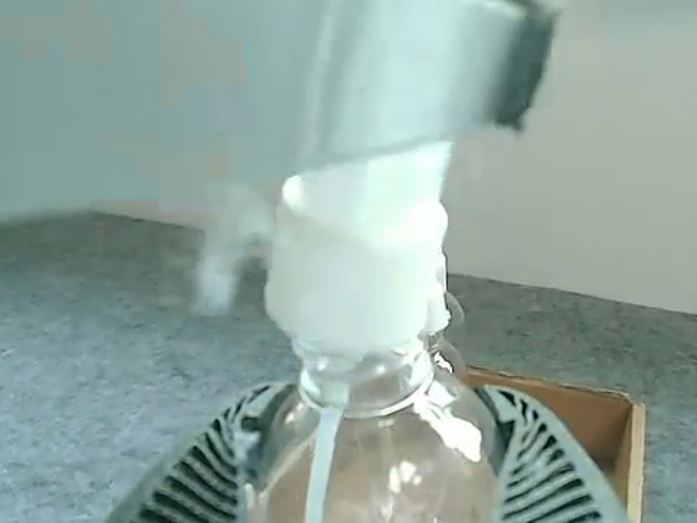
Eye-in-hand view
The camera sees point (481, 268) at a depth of 518mm.
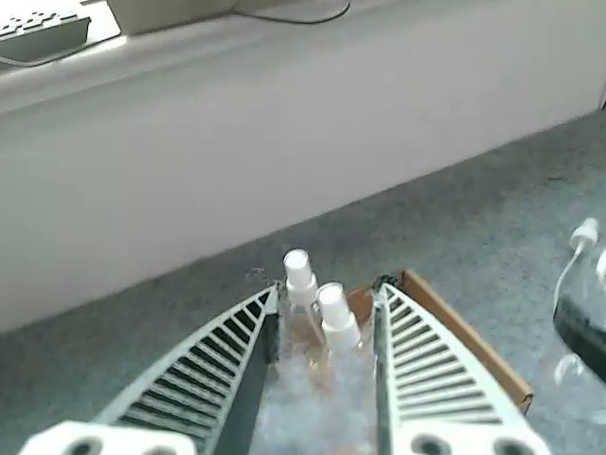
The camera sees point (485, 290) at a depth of 462mm.
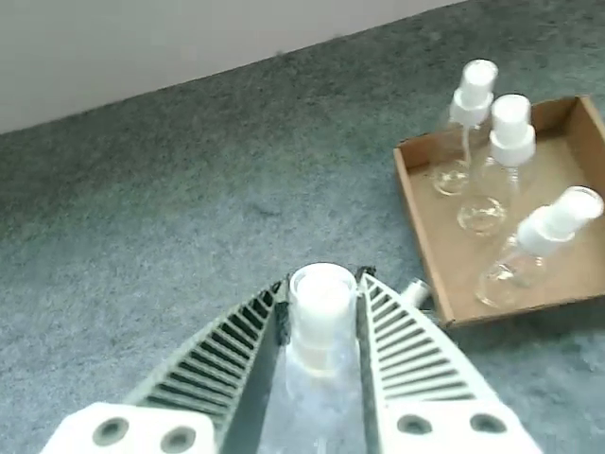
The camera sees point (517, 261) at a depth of 268mm.
